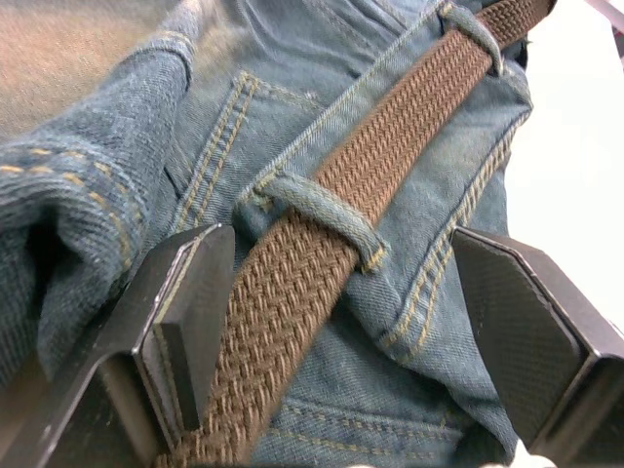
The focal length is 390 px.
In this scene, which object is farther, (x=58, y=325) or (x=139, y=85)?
(x=139, y=85)

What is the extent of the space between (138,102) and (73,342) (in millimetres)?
60

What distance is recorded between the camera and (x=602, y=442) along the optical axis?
2.21 inches

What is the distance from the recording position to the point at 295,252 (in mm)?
108

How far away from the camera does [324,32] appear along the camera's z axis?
0.188 m

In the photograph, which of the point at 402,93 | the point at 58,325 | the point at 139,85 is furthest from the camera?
the point at 402,93

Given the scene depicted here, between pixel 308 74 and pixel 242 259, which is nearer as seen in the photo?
pixel 242 259

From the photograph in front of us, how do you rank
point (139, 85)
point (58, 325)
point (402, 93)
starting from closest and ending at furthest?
point (58, 325)
point (139, 85)
point (402, 93)

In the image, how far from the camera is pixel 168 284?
6.2cm

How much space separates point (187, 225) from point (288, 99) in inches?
2.90

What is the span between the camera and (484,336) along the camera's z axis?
8.1 cm

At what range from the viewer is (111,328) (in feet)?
0.182

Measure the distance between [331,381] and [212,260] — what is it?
2.11 inches

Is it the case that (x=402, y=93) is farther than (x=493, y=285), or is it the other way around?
(x=402, y=93)

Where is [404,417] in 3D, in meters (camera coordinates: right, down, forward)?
(0.026, 0.053, 0.108)

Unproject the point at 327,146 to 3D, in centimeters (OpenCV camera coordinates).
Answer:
(0.6, -3.2, 14.2)

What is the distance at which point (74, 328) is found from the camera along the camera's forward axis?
0.205ft

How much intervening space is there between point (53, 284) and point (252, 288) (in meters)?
0.044

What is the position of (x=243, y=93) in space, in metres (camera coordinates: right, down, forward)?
(-0.026, -0.054, 0.148)

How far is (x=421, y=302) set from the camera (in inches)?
4.60

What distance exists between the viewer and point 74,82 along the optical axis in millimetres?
122

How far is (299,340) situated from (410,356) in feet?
0.116
